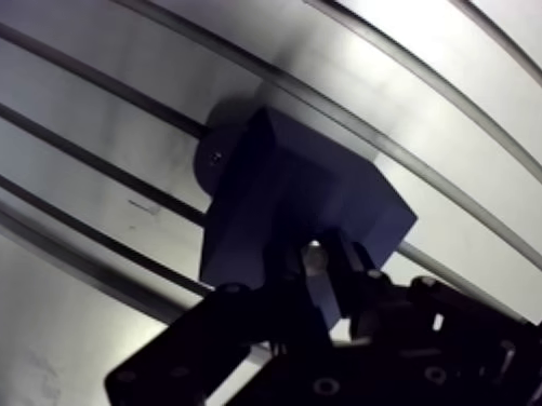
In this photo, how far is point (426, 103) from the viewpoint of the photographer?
0.229m

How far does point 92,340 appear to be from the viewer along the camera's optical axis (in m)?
0.288

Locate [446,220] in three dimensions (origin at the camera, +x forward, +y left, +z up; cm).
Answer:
(26.1, -11.8, -1.2)

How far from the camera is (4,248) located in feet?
0.833

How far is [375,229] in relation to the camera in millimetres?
184

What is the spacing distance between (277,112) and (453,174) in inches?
4.73

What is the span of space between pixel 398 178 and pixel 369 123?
1.59 inches

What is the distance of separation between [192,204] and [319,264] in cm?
10.7

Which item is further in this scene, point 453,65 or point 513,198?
point 513,198

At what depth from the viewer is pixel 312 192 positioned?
175mm

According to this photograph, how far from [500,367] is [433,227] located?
17.2cm

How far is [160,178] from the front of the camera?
0.811 ft

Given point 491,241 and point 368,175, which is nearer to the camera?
point 368,175

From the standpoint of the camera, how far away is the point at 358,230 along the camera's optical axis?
0.600ft

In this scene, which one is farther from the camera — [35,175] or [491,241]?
[491,241]

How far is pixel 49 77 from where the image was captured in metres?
0.219

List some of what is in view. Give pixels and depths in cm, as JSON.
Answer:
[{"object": "blue block", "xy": [291, 184], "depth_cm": 17.2}]

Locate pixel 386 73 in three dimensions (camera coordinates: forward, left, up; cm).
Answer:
(22.3, -6.7, 7.3)
